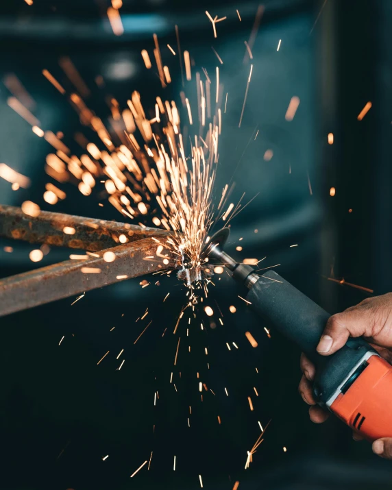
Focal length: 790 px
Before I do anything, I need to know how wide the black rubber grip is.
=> Roughly 52 millimeters.
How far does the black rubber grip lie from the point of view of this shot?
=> About 905 millimeters from the camera.
